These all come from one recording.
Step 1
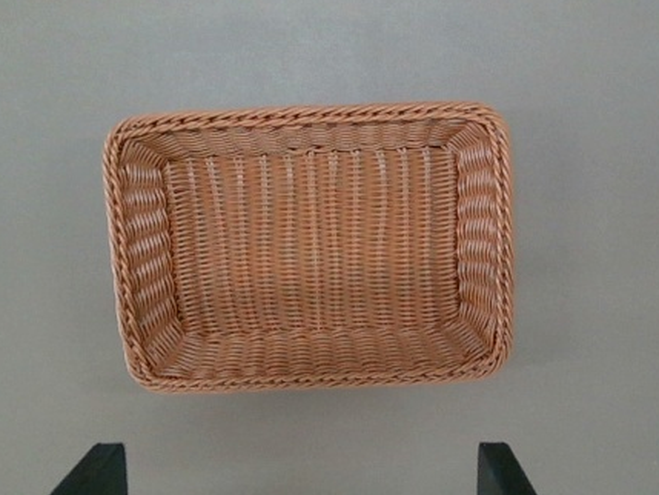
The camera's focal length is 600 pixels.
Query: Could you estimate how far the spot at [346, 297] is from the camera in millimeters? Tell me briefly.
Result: Looks like 578 mm.
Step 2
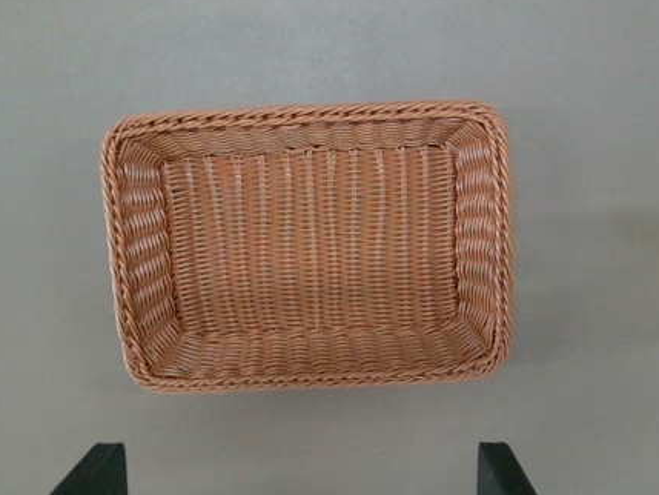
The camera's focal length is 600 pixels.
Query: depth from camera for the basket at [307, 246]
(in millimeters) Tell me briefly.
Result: Its depth is about 568 mm.
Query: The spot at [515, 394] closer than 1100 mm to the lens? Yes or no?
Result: yes
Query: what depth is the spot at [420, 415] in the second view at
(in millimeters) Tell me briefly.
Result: About 600 mm.
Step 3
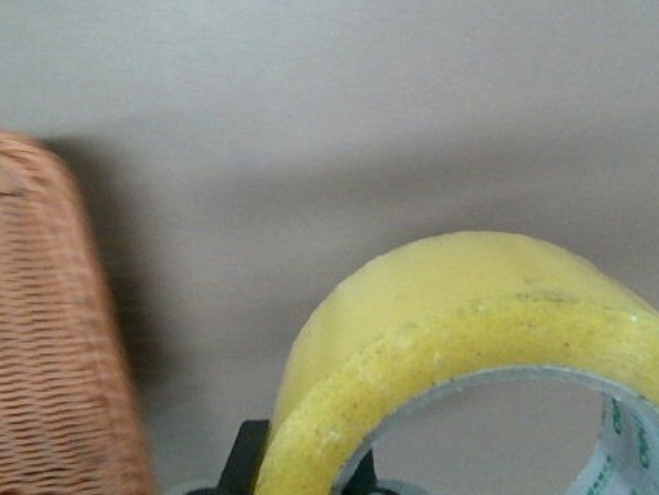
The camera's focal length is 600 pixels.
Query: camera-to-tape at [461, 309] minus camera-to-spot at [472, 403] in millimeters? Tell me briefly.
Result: I'd say -263 mm.
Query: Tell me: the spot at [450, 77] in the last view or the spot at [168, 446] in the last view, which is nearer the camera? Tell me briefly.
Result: It's the spot at [450, 77] in the last view.
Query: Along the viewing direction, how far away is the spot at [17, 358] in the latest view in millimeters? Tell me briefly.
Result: Close to 351 mm.
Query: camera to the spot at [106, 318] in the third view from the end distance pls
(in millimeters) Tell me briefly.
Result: 585 mm.
